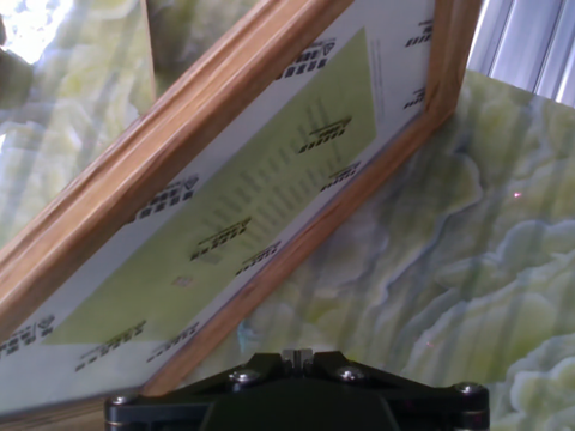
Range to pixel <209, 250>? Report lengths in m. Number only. 0.295
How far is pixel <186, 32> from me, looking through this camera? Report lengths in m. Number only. 0.429
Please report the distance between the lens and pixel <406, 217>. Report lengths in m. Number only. 0.428
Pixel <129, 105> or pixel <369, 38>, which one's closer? pixel <369, 38>
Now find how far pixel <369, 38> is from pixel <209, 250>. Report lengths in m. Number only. 0.137
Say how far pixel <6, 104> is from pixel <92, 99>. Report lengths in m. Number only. 0.066
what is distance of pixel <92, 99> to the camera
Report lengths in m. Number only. 0.428
